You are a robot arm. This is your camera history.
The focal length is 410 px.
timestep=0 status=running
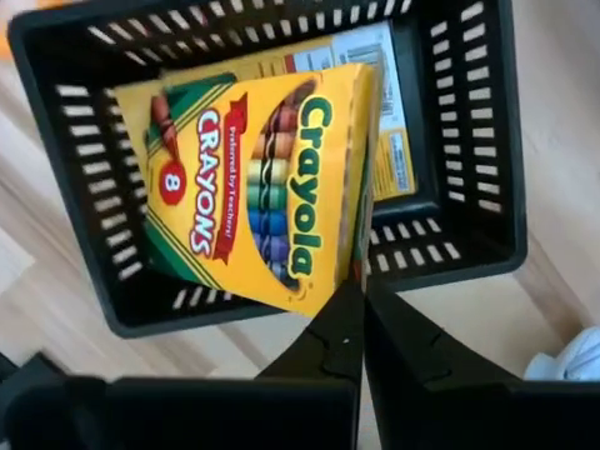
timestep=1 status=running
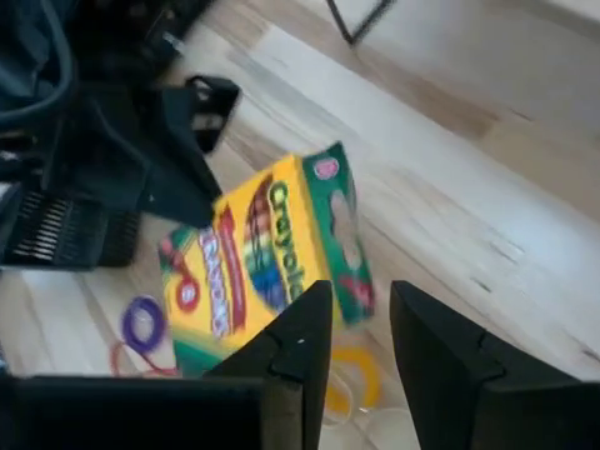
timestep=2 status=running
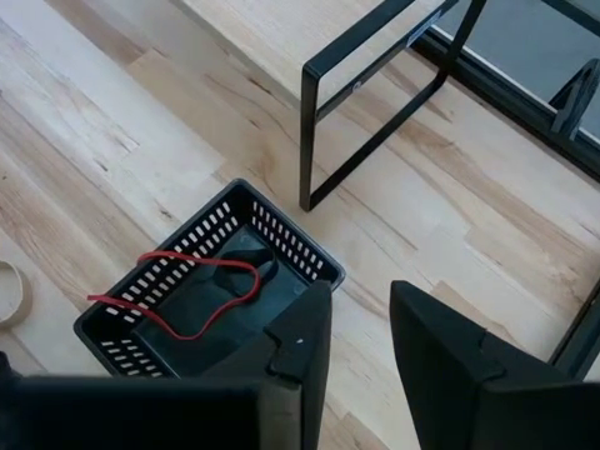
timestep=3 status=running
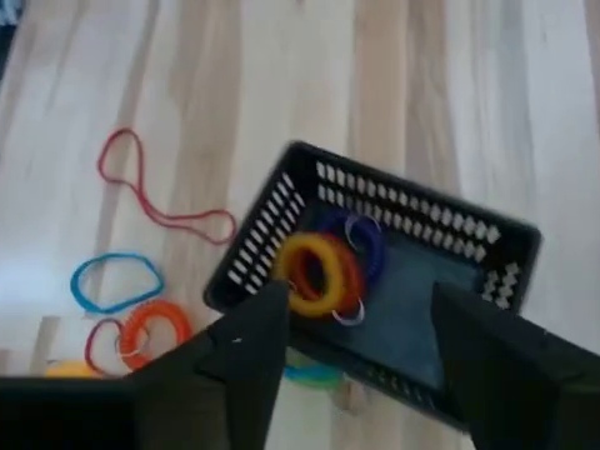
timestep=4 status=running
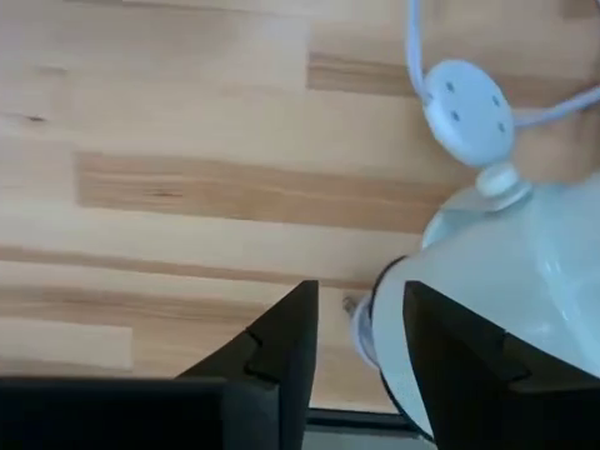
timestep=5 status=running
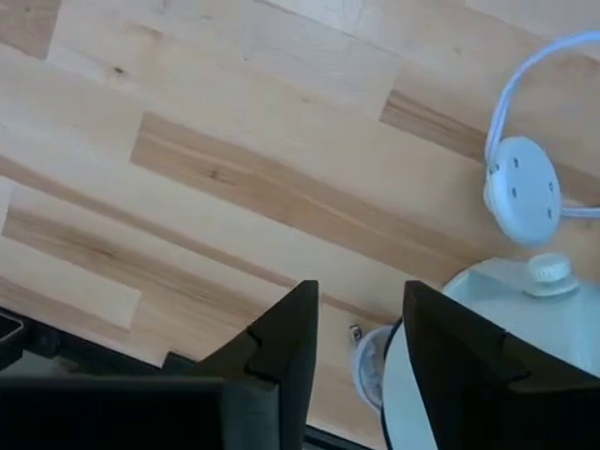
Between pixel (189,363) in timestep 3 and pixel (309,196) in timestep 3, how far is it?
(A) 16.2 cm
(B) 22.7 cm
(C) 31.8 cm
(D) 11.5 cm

(B) 22.7 cm

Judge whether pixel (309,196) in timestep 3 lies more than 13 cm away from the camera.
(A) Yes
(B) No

(A) Yes

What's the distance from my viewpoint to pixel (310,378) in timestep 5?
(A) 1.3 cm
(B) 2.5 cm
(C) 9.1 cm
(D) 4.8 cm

(C) 9.1 cm

